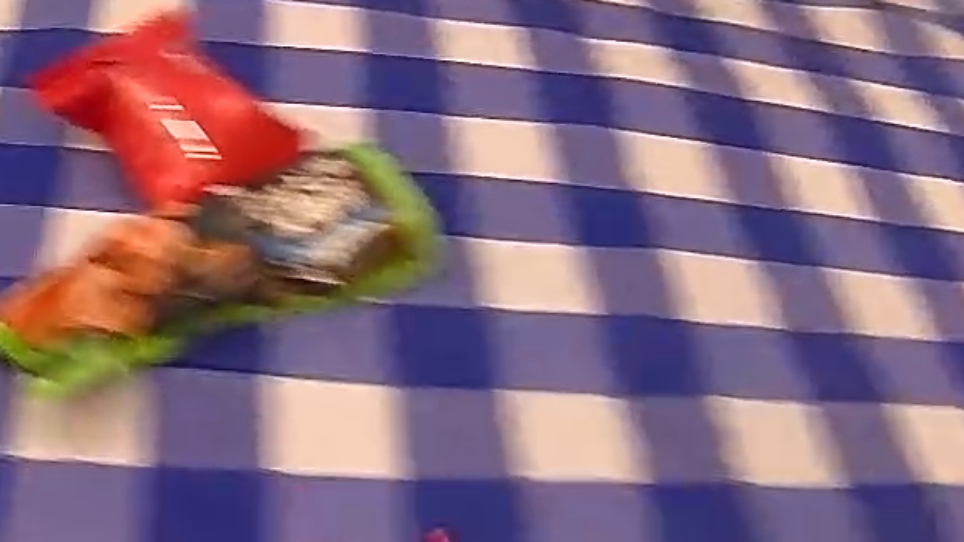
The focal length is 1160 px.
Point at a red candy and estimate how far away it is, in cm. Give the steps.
Location: (181, 129)
Edge pixels: (119, 161), (215, 67)
Apparent size = sqrt((215 - 119)^2 + (161 - 67)^2) = 134 px
True size: about 3.6 cm
Distance from the camera = focal length * true size / apparent size = 1160 * 3.6 / 134 = 31.2 cm
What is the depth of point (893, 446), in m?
0.29
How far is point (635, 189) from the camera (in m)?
0.34
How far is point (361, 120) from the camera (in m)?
0.34
